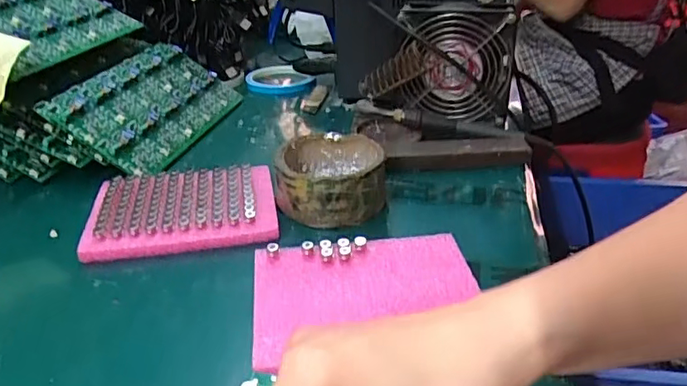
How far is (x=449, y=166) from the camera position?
51.8 cm

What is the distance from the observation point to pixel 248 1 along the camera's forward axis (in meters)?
0.715

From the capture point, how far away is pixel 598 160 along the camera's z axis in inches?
45.98

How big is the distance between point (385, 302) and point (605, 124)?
922 mm

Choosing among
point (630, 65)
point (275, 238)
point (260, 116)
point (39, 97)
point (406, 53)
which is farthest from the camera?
point (630, 65)

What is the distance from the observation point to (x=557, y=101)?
1077 mm

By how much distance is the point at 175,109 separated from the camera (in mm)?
579

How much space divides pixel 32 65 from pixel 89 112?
60 millimetres

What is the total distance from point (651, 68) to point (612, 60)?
0.070 metres

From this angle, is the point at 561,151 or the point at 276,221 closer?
the point at 276,221

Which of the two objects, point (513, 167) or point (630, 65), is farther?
point (630, 65)

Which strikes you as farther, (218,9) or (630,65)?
(630,65)

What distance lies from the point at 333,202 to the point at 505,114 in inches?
10.01

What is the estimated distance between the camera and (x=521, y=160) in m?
0.515

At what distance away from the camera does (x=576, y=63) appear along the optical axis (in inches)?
41.69

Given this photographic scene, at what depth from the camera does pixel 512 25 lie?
0.542m

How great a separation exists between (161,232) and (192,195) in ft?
0.165

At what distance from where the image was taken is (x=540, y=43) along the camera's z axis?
1107mm

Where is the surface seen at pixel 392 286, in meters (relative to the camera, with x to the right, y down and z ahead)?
(0.031, 0.060, 0.359)

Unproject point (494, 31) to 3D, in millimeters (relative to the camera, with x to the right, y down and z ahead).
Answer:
(148, -158, 546)

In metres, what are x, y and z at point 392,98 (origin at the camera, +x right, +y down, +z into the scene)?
(0.053, -0.102, 0.600)

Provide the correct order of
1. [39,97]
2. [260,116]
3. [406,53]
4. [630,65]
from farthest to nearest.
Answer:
[630,65]
[260,116]
[406,53]
[39,97]

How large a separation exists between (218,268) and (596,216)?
0.952 meters
